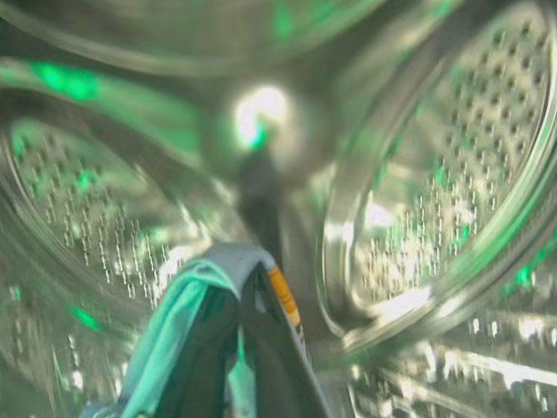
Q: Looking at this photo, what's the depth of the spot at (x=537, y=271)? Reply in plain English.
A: The depth of the spot at (x=537, y=271) is 29.4 centimeters.
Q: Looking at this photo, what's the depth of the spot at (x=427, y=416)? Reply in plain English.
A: The depth of the spot at (x=427, y=416) is 30.3 centimeters.
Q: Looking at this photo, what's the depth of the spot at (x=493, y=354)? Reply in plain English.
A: The depth of the spot at (x=493, y=354) is 29.5 centimeters.
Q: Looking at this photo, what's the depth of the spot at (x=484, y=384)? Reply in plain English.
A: The depth of the spot at (x=484, y=384) is 28.8 centimeters.
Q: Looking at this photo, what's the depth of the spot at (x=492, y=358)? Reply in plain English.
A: The depth of the spot at (x=492, y=358) is 29.4 centimeters.
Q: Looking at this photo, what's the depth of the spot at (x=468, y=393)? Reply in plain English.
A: The depth of the spot at (x=468, y=393) is 29.3 centimeters.
